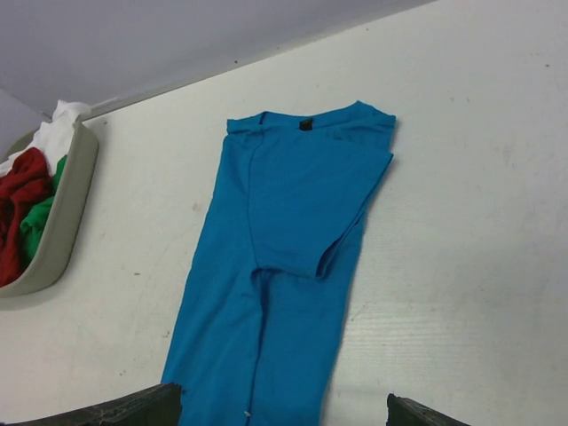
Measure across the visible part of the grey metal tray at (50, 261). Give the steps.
Real size ≈ 27.4 cm
Edge pixels: (25, 294), (96, 138)
Apparent size = √((96 − 25)² + (294 − 138)²) = 171 px
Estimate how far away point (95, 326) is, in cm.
47.0
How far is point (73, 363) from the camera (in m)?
0.468
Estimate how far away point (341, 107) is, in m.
0.403
